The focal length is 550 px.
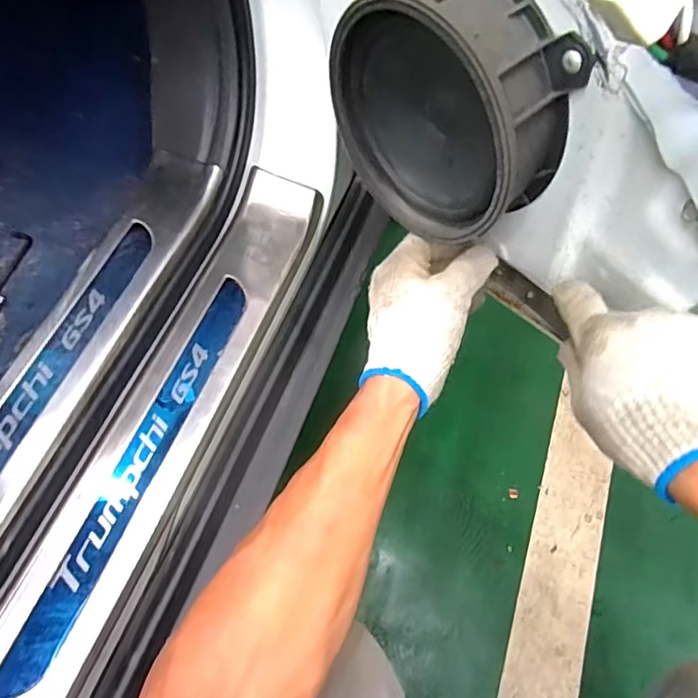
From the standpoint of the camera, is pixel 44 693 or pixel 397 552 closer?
pixel 44 693

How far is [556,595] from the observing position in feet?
2.454

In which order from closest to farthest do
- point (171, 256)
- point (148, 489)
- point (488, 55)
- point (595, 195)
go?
point (488, 55), point (595, 195), point (148, 489), point (171, 256)

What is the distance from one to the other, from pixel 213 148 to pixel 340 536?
41.7 cm

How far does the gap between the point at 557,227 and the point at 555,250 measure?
0.019 meters

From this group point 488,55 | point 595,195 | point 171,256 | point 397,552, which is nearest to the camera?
point 488,55

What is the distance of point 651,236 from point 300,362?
0.372 meters

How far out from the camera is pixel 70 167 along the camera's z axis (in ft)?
2.427

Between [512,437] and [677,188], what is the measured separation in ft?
1.963

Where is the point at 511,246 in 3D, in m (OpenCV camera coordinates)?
(0.127, -0.079, 0.431)

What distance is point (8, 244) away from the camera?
26.49 inches

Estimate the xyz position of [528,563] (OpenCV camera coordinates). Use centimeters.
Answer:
(26.6, 31.8, 77.8)

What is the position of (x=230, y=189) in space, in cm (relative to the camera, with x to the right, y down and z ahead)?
(-11.6, -15.6, 56.9)

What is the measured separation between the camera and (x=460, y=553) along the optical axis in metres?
0.794

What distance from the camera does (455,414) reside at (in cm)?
88.7

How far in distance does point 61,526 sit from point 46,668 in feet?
0.333

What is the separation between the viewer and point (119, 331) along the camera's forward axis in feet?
1.577

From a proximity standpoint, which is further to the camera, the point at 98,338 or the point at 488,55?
the point at 98,338

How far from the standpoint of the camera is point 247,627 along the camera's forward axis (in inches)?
11.51

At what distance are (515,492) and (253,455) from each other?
0.464 m

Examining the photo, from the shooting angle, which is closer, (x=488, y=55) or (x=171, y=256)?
(x=488, y=55)

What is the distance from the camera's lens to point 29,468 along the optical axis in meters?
0.420

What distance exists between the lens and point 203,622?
292mm
